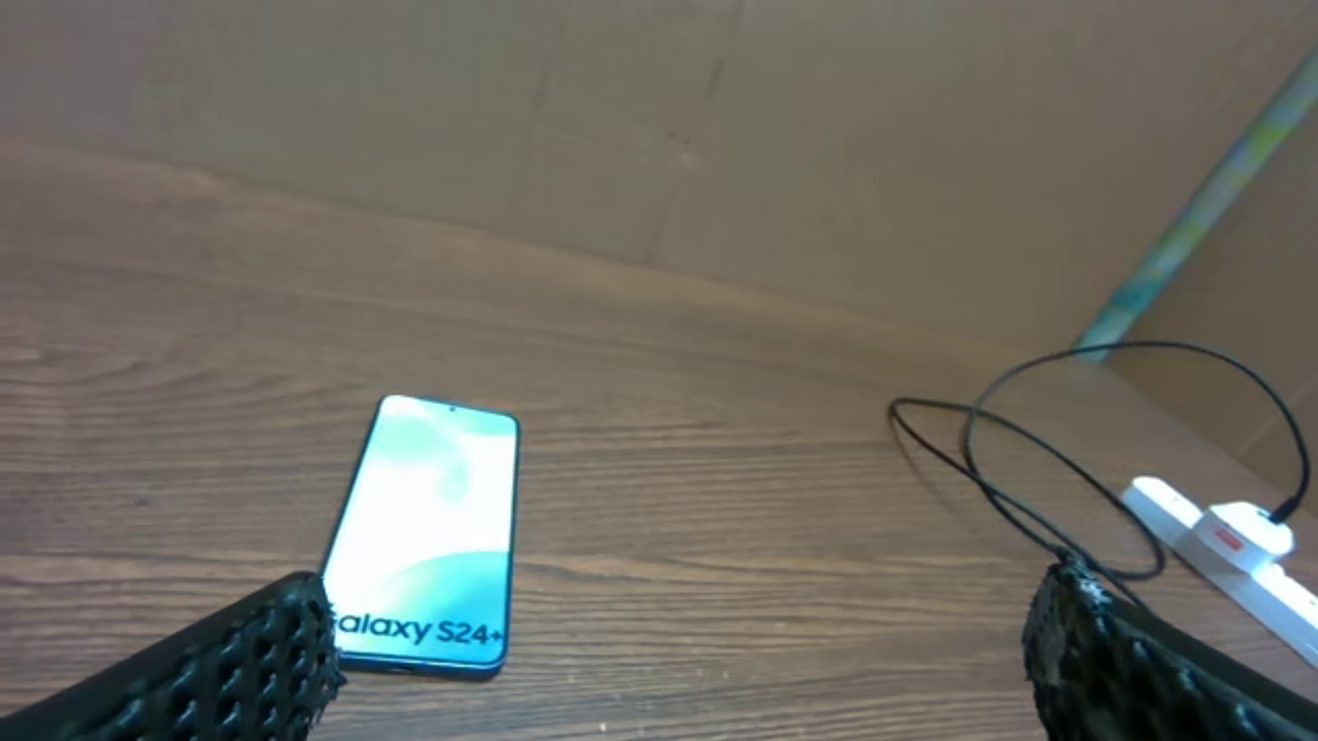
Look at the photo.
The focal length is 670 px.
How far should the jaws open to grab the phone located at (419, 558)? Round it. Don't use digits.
seven centimetres

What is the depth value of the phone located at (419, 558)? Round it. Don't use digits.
twenty-eight centimetres

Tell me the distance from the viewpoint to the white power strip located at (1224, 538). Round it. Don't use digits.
fifty-one centimetres

